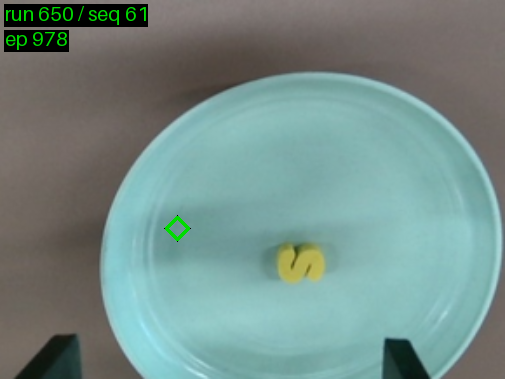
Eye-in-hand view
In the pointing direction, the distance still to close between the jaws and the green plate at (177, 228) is 100mm.
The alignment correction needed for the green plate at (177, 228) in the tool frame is 36mm left and 15mm up.
